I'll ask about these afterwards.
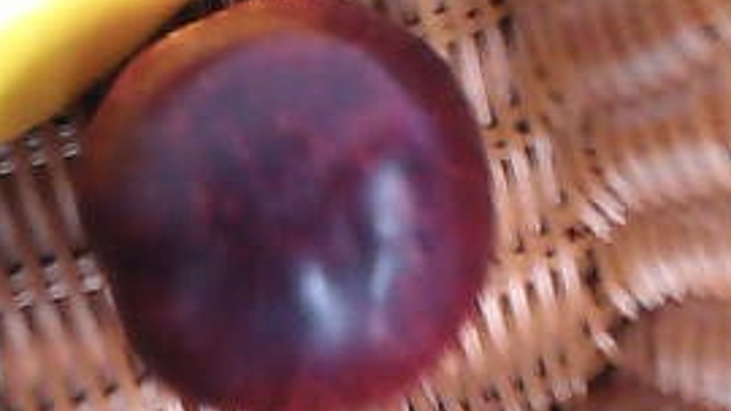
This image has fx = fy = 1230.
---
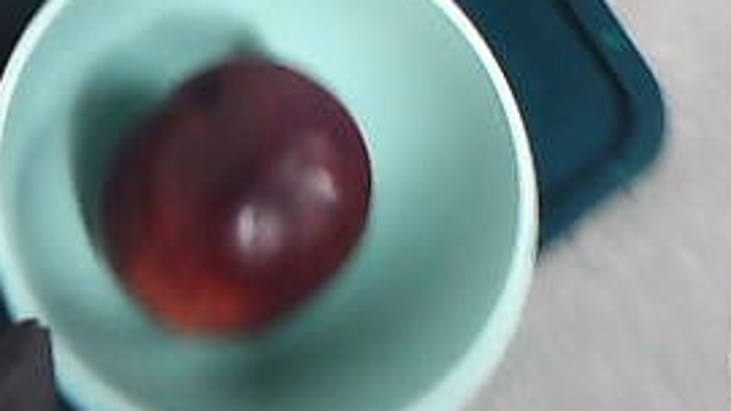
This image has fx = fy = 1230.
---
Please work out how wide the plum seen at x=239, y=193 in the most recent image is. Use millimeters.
62 mm
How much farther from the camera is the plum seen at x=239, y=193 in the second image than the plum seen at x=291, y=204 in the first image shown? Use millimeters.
111 mm
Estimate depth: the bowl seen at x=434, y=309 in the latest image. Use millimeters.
288 mm
